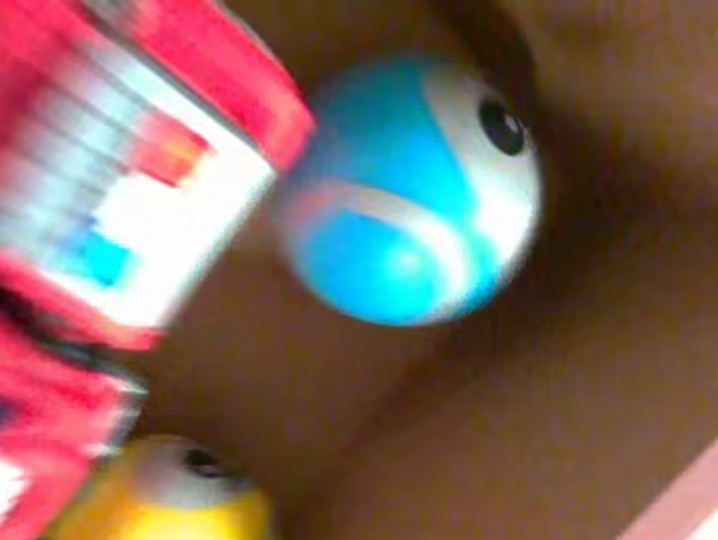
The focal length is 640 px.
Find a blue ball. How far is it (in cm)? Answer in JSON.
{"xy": [409, 203], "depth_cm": 13.3}
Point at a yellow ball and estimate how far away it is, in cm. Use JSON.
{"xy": [169, 531], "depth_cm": 14.9}
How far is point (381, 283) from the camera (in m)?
0.14
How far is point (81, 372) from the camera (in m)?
0.13
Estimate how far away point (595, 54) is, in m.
0.13
